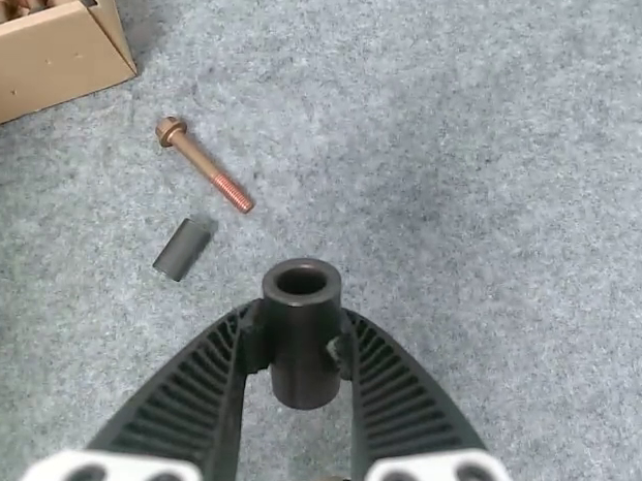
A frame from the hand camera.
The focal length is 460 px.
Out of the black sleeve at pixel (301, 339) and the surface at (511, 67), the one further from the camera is the surface at (511, 67).
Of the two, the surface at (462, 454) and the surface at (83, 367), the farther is the surface at (83, 367).
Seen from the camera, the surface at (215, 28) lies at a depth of 12.4 in.
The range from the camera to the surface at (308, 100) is 11.9 in.
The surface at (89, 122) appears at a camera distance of 11.9 in.
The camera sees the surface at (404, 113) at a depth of 11.8 in.
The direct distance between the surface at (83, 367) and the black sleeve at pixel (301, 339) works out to 7.9 in.
